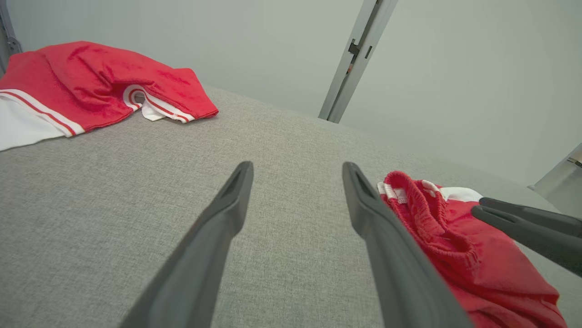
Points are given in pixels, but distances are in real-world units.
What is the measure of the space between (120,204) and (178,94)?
0.564 ft

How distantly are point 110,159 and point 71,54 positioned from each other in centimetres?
15.7

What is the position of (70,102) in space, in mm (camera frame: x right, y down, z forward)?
(-257, -64, 244)

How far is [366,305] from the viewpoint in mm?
176

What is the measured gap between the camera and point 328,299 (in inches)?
6.76

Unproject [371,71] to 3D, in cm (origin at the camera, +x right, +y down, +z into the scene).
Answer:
(24.4, -26.0, 66.2)

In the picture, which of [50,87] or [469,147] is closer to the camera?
[50,87]

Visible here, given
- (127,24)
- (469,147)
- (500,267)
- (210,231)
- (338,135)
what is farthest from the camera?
(469,147)

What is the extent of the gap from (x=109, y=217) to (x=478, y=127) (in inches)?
39.60

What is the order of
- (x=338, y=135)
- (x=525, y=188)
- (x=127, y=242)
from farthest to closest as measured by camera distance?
(x=525, y=188) → (x=338, y=135) → (x=127, y=242)

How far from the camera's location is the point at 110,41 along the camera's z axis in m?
0.624

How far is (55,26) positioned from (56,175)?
0.755 metres

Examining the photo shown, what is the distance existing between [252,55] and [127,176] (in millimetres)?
545

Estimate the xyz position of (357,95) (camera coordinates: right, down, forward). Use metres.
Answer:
(0.214, -0.199, 0.705)

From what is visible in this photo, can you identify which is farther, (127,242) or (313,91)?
(313,91)

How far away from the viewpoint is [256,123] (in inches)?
13.41

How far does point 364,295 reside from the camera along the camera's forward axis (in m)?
0.181

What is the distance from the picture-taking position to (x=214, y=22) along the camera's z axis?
59.6cm

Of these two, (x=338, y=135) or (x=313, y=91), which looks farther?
(x=313, y=91)

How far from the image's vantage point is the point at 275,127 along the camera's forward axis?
1.142 ft

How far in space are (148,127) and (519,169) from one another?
1.253 meters

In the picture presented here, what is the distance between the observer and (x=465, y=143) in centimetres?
79.3

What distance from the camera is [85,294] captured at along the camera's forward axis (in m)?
0.133
